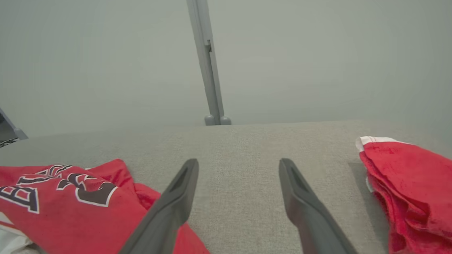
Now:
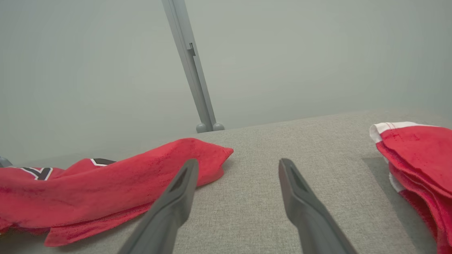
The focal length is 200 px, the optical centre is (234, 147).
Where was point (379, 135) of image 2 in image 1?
[362, 146]
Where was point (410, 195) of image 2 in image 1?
[378, 195]
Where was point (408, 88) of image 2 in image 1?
[406, 102]
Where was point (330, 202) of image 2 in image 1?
[316, 195]
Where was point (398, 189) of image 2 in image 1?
[371, 190]
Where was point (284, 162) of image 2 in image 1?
[285, 163]
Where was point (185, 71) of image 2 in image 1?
[200, 65]
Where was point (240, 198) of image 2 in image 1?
[245, 185]
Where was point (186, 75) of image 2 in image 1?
[200, 69]
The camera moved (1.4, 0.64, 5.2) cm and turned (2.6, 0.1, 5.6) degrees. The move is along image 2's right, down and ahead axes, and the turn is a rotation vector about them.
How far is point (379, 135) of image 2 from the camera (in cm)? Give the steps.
In image 1: (362, 146)
Lens distortion: small
With the camera's turn undone = (362, 146) rotated by (-2.6, -0.1, -5.6) degrees = (361, 143)
Shift in x = 361 - 379 = -18 px
Pixels from centre = 361 - 234 = 127 px
Depth = (focal length * move right - pixels from centre * move ahead) / shift = (200 * 1.4 - 127 * 5.2) / (-18) = (280 - 660.4) / (-18) = -380.4 / (-18) = 21.1 cm
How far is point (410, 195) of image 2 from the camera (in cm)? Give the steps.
In image 1: (378, 195)
Lens distortion: too large to triangulate
Depth by eye ~ 17.9 cm
